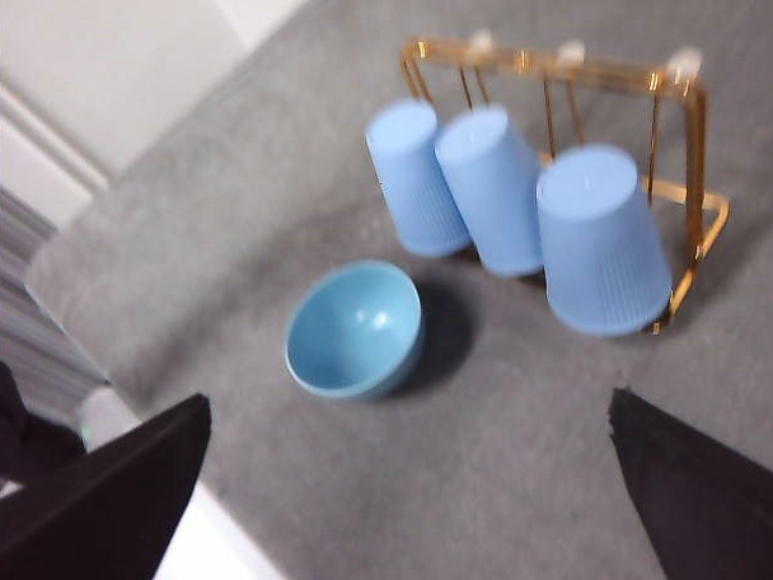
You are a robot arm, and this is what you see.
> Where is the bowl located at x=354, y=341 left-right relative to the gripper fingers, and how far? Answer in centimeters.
Left: 5.1 cm
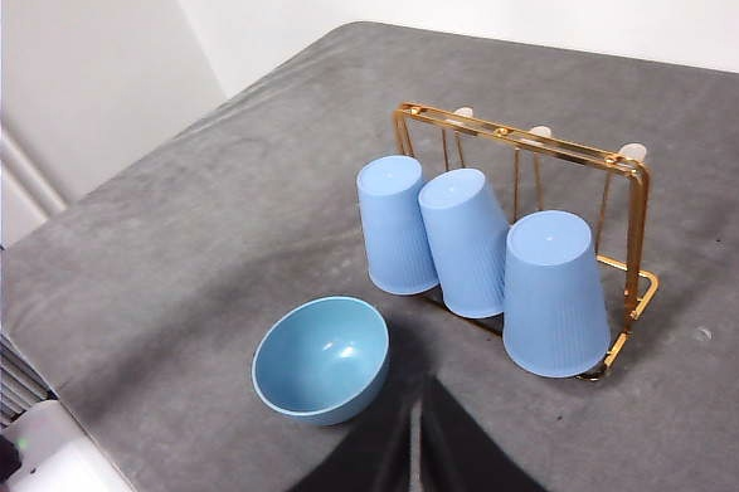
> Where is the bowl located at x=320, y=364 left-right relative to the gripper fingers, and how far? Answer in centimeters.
Left: 8.7 cm
